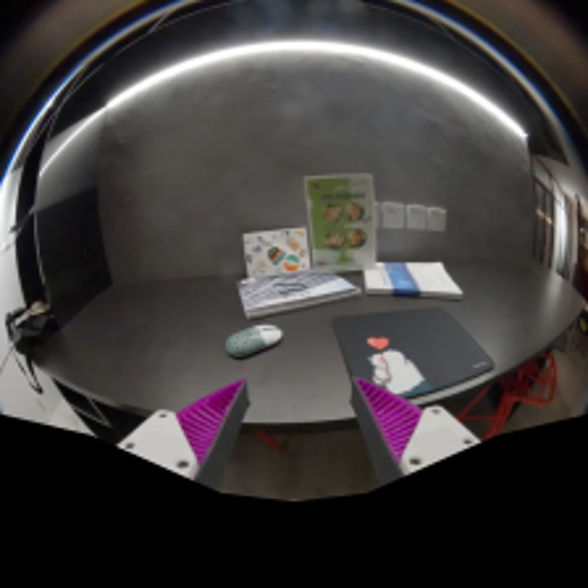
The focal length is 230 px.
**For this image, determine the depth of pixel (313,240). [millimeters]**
710

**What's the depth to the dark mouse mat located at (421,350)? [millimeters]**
371

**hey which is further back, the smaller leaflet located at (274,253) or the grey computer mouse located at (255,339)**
smaller leaflet

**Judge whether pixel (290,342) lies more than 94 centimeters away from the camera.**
No

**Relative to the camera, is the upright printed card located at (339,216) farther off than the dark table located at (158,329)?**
Yes

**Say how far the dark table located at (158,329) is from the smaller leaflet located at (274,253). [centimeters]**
43.5

